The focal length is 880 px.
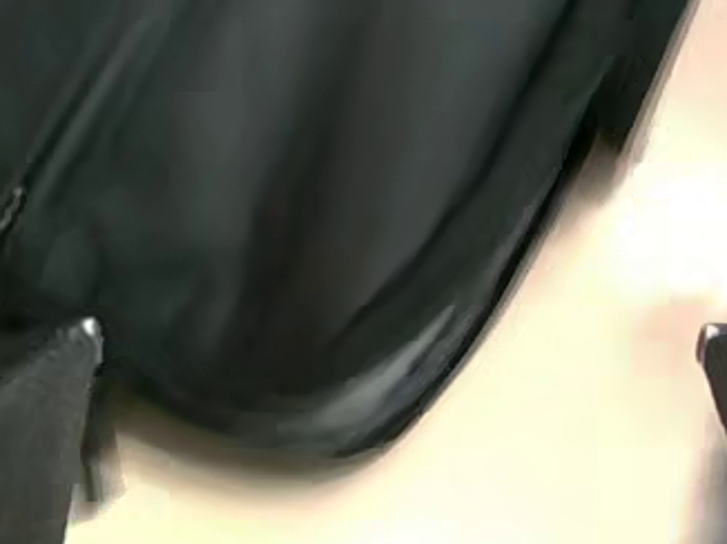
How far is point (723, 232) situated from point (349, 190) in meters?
0.12

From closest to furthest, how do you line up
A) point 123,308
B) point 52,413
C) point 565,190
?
1. point 52,413
2. point 123,308
3. point 565,190

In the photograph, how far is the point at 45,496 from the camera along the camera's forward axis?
84 millimetres

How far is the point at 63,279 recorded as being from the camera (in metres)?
0.16

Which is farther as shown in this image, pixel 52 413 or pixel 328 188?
pixel 328 188

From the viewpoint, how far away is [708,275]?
0.769ft

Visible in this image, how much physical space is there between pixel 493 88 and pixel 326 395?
0.09 meters

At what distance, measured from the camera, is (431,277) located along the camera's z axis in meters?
0.18

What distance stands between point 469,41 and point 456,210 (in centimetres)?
4.9

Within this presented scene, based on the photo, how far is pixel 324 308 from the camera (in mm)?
170

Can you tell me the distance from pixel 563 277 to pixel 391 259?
0.07 meters

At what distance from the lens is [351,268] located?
0.17 metres

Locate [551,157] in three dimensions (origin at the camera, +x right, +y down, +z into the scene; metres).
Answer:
(0.044, -0.027, 0.207)

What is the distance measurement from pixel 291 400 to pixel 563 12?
0.13 m

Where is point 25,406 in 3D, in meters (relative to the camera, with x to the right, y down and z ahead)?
(-0.031, 0.013, 0.080)

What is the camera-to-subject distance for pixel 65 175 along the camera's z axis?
171mm

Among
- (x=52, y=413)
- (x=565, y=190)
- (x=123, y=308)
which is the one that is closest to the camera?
(x=52, y=413)

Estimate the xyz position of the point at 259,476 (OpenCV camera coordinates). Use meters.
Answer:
(-0.022, 0.043, 0.183)

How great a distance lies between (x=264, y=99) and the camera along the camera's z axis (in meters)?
0.19

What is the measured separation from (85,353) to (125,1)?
123mm

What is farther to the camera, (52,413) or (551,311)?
(551,311)

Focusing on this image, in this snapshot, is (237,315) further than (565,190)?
No

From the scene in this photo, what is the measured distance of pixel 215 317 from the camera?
0.538 feet
